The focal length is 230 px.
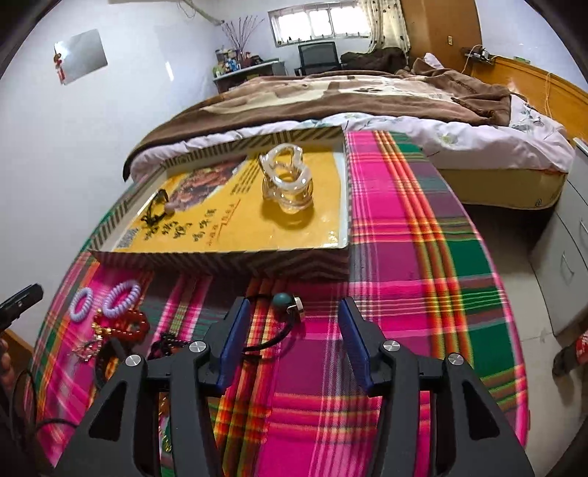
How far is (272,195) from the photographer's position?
218 mm

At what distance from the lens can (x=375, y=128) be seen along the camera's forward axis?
1.613 ft

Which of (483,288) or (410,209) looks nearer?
(483,288)

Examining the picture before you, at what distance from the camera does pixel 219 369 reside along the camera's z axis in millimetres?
68

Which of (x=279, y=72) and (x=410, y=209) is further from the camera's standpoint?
(x=279, y=72)

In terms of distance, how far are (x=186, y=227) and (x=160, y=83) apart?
79.17 inches

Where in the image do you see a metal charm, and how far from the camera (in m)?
(299, 309), 0.138 m

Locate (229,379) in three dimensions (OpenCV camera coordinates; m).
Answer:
(-0.023, 0.050, 0.072)

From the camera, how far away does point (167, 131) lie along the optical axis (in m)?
0.73

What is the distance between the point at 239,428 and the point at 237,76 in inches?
115.62

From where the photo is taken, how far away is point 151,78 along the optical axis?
119.0 centimetres

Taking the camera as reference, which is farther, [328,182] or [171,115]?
[171,115]

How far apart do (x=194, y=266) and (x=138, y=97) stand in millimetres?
1874

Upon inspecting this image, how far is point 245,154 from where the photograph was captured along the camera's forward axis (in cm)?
33.5

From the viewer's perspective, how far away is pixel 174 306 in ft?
0.56

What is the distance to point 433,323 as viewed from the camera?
119 millimetres

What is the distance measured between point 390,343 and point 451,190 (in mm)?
211

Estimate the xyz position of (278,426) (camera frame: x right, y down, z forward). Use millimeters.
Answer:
(-8, 102, 98)
